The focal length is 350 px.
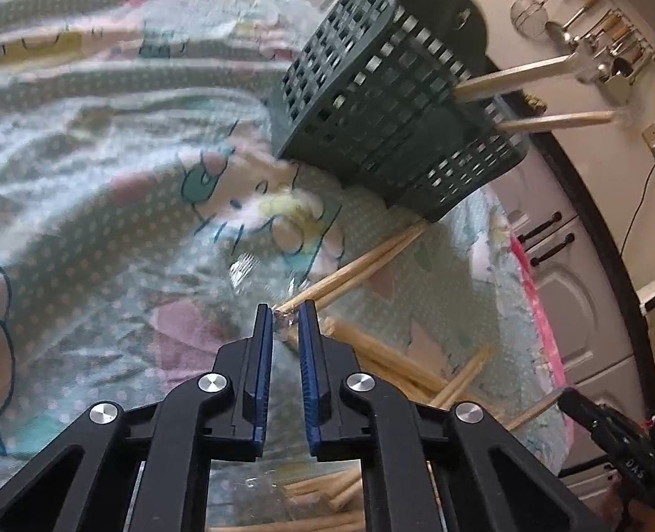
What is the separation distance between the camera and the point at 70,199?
9.5 cm

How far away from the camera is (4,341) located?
6.9 centimetres

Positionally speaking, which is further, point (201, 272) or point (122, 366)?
point (201, 272)

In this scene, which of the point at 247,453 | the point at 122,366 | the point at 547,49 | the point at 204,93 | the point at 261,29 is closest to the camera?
the point at 247,453

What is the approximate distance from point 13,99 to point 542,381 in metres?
0.530

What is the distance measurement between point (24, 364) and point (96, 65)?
6.21 inches

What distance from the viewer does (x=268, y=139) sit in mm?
209

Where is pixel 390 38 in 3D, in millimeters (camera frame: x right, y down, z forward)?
(36, -113, 149)

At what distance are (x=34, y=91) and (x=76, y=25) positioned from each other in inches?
2.85

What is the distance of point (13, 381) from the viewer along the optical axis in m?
0.068

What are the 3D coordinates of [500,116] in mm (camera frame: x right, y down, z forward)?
(159, -127, 265)

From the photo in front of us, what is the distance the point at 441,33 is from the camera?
214 millimetres

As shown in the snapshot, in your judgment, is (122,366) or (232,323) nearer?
(122,366)

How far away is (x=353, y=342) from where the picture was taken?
6.59 inches

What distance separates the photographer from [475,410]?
7.2 centimetres

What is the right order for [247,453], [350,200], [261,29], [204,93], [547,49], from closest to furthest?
1. [247,453]
2. [204,93]
3. [350,200]
4. [261,29]
5. [547,49]

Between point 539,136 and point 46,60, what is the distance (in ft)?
2.698

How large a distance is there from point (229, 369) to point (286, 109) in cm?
17.8

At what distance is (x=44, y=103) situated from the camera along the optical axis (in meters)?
0.110

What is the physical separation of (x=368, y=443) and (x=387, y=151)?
199 millimetres

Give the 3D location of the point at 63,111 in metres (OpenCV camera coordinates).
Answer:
(-0.120, -0.070, 0.115)

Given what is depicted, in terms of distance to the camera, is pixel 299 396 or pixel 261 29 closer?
pixel 299 396

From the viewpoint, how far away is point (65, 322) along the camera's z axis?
0.088 meters
